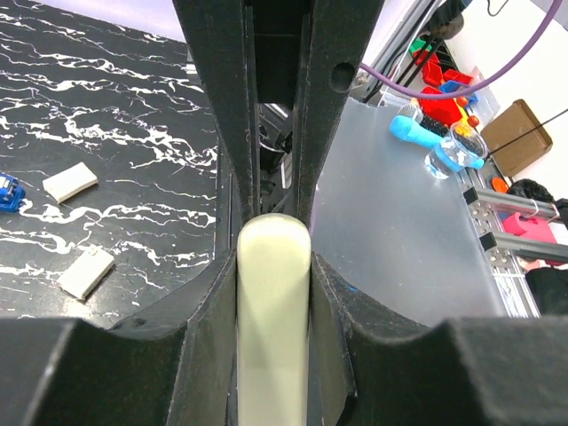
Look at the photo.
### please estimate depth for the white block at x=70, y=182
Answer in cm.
43.1 cm

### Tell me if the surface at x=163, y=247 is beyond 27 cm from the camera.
yes

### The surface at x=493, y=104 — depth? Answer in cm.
241.0 cm

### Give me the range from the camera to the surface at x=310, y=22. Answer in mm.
105 mm

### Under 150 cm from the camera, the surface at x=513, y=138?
no

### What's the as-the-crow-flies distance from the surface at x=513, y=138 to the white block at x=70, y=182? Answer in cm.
255.9 cm

